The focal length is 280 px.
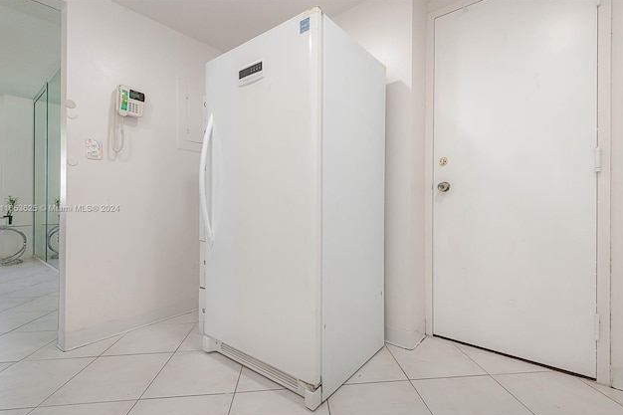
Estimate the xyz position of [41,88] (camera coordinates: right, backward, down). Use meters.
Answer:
(-3.69, -3.79, -1.63)

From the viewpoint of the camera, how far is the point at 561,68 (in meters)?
1.41

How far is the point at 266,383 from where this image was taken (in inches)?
52.4

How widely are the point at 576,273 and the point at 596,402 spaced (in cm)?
55

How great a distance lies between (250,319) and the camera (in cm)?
140

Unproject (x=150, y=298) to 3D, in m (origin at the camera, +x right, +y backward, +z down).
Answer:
(-1.19, -2.04, 0.67)

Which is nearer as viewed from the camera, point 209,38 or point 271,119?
point 271,119

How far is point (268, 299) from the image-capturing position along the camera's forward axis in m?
1.32

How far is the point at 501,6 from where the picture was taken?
5.15 feet

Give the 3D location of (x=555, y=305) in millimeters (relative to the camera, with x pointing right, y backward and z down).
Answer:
(1258, -1434, 502)

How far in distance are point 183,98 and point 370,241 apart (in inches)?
74.0

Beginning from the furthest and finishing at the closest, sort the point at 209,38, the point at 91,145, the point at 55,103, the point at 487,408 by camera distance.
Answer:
the point at 55,103
the point at 209,38
the point at 91,145
the point at 487,408

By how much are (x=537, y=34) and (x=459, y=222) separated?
1.07 m

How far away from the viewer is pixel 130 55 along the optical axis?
1.94 metres

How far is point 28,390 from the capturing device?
1.26 meters

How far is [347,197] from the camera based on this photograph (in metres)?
1.35

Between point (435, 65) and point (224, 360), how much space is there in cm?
220

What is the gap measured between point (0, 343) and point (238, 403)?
65.6 inches

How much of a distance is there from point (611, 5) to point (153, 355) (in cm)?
291

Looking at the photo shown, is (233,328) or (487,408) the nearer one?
(487,408)

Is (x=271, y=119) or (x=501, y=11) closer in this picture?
(x=271, y=119)

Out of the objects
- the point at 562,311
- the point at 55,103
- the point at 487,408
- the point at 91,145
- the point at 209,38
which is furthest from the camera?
the point at 55,103

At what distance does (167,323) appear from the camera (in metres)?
2.03
